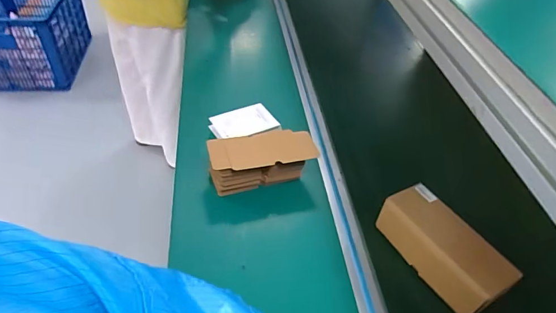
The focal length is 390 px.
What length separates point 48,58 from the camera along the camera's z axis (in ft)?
7.081

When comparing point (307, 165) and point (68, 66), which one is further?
point (68, 66)

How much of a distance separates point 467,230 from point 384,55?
110.0 cm

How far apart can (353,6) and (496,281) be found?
135.5cm

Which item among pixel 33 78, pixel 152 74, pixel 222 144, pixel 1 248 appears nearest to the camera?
pixel 1 248

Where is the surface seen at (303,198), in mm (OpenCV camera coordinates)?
(51, 85, 770)

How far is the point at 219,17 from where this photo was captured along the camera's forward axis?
4.360ft

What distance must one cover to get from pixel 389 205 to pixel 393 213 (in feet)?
0.055

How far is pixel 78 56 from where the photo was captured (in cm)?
255.7

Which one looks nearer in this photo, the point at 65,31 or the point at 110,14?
the point at 110,14

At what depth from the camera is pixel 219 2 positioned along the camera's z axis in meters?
1.410

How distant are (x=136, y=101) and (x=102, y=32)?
3.705 ft

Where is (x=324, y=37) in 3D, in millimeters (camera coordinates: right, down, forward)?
(210, -523, 1790)

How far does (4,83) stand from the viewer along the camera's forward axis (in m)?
2.247

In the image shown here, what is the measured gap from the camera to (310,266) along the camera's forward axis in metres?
0.714

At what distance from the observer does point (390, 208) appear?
0.688 metres

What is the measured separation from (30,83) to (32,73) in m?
0.087

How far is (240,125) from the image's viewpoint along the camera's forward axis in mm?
909

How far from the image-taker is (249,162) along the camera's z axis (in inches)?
28.25

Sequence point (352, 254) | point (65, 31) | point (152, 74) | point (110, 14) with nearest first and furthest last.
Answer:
point (352, 254) < point (110, 14) < point (152, 74) < point (65, 31)

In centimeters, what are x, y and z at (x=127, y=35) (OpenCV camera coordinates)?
(-53.7, -42.8, 143.5)

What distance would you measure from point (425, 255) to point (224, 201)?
1.242 feet

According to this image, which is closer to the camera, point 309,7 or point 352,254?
point 352,254
